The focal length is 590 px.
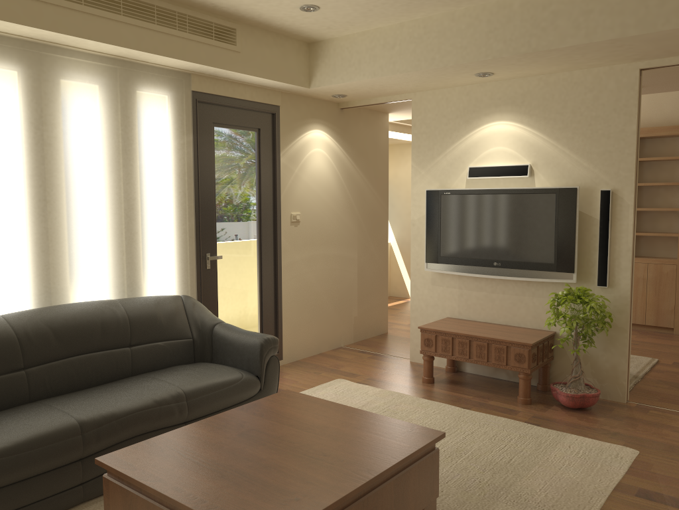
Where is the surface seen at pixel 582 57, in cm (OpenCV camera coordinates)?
(175, -142, 422)

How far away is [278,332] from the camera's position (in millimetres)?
5632

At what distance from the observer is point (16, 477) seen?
9.15 ft

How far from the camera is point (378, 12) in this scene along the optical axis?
14.6 ft

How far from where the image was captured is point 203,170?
4.87m

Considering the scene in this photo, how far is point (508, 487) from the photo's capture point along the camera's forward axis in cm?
325

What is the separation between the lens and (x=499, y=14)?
4195mm

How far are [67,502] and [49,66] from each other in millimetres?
2660

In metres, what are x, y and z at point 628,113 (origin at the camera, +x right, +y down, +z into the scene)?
(2.18, -1.06, 4.43)

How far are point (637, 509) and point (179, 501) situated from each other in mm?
2317

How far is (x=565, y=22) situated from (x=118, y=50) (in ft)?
9.86

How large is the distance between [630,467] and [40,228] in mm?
3955

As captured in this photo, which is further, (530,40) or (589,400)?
(589,400)

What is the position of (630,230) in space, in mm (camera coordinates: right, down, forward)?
(2216, -190, 4482)

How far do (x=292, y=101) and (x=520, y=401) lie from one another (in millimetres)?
3361

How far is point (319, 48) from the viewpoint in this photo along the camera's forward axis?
525 centimetres

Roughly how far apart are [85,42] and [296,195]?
2.44 meters

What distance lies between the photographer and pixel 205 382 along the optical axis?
12.2 feet

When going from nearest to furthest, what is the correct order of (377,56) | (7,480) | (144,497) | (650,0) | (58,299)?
1. (144,497)
2. (7,480)
3. (650,0)
4. (58,299)
5. (377,56)

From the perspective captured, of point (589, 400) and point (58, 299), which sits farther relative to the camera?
point (589, 400)

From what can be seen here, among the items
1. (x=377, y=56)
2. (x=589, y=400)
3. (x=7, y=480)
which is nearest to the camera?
(x=7, y=480)

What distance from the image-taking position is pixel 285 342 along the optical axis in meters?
5.72

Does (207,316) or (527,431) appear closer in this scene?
(527,431)
